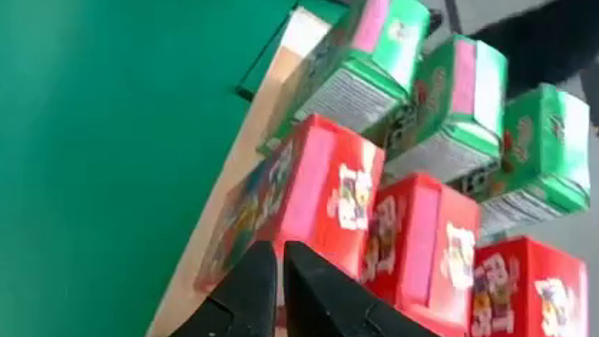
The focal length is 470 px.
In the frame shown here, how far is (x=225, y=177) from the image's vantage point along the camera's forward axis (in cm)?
32.0

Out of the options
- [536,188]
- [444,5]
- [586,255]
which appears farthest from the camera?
[444,5]

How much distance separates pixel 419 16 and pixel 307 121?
0.347ft

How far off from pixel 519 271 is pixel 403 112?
0.12 m

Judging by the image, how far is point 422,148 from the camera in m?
0.28

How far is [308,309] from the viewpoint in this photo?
7.9 cm

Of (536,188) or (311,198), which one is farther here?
(536,188)

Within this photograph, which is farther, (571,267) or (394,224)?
(571,267)

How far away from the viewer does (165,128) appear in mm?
472

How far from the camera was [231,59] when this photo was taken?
543 mm

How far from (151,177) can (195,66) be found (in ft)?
0.47

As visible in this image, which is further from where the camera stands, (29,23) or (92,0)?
(92,0)

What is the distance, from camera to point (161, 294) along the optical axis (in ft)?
1.34

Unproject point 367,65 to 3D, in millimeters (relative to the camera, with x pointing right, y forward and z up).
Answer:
(34, 246, 53)

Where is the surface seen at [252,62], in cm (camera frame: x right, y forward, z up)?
(-5.7, 55.6, 12.6)

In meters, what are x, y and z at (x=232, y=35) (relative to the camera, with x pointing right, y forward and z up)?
(-0.081, 0.557, 0.159)

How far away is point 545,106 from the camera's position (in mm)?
305

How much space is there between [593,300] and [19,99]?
2.15 meters

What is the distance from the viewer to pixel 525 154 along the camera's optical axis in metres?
0.30

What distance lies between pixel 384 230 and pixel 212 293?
17.2cm

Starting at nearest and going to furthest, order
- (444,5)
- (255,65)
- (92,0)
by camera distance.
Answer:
(92,0) < (255,65) < (444,5)

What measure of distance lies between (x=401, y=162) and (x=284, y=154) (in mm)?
95

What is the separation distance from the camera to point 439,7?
7.365 ft
